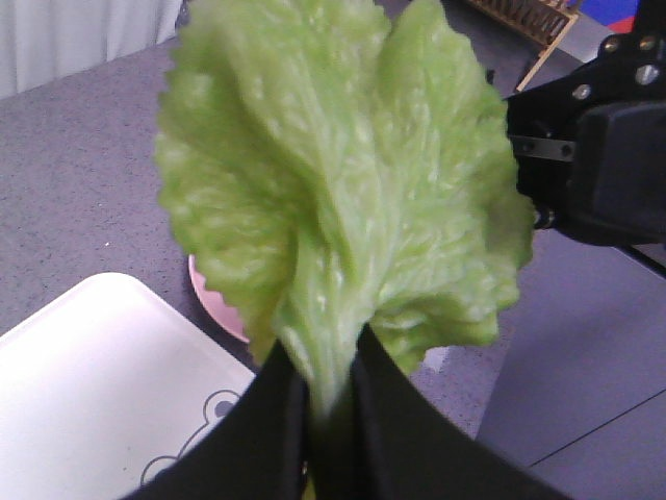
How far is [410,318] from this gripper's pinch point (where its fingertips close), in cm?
2.3

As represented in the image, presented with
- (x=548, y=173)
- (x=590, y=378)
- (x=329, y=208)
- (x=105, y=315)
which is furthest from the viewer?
(x=590, y=378)

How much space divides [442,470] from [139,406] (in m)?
0.406

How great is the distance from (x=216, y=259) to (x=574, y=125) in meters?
0.154

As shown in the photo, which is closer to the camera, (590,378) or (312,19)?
(312,19)

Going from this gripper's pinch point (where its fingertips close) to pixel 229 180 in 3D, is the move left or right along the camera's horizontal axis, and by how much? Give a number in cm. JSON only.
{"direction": "left", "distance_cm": 2.0}

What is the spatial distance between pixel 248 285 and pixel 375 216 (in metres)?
0.033

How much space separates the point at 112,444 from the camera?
0.395 metres

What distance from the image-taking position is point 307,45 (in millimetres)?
103

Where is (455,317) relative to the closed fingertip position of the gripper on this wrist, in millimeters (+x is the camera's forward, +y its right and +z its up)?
(1, 31, 9)

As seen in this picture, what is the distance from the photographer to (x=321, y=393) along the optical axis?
0.091m

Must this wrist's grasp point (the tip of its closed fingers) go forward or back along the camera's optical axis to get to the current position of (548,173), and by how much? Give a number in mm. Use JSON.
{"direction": "forward", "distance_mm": 87}

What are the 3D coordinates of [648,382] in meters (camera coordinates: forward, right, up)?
(1.016, 0.644, -0.304)

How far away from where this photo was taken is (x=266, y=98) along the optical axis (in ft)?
0.326

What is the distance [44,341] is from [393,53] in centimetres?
41.8

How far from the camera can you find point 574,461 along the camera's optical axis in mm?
1227

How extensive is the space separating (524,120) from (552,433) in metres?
1.225

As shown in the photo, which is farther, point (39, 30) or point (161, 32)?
point (161, 32)

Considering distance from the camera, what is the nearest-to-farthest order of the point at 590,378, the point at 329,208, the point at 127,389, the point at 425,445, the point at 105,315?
the point at 425,445, the point at 329,208, the point at 127,389, the point at 105,315, the point at 590,378

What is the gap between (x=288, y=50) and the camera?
0.100m

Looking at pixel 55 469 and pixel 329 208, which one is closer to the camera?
pixel 329 208

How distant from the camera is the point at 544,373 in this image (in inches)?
44.89

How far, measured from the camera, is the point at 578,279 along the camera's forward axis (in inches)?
37.37

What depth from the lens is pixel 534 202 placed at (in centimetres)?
21.0

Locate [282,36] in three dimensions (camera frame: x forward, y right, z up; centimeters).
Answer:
(10.0, -0.7, 3.7)

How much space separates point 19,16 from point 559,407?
1231 mm

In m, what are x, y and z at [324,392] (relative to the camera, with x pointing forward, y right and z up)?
(0.091, 0.001, -0.029)
